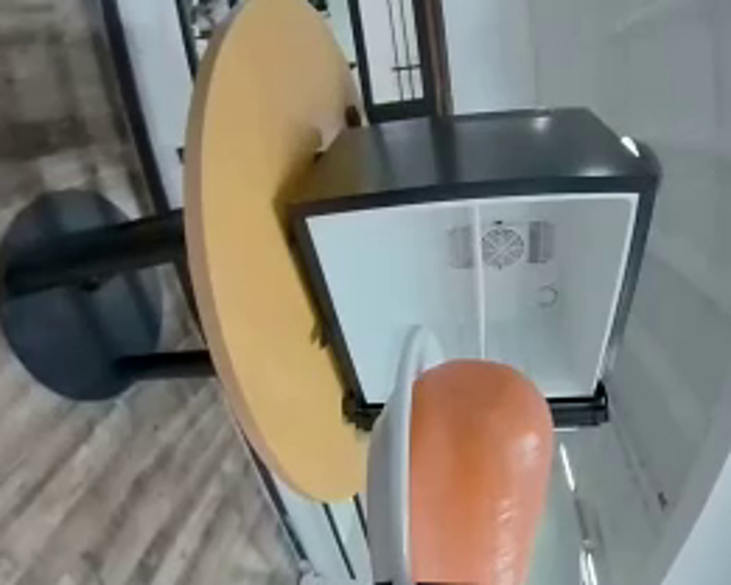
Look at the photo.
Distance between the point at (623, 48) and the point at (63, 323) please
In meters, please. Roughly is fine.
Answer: About 3.2 m
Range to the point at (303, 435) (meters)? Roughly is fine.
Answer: About 0.6 m
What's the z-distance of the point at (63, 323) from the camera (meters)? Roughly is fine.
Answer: About 0.9 m
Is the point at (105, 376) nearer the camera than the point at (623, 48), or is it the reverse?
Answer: The point at (105, 376)
